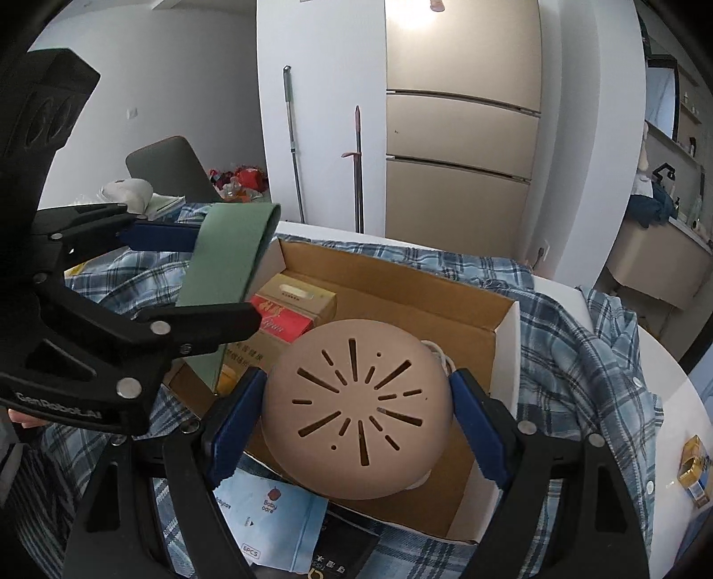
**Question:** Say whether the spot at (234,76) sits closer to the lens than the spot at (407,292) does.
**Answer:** nope

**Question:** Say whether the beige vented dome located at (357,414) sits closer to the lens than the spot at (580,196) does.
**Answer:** yep

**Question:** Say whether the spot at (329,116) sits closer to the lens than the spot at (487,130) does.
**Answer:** nope

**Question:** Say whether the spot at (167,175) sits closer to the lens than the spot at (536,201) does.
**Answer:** yep

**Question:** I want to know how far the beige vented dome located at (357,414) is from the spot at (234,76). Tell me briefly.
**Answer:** Somewhere around 141.4 inches.

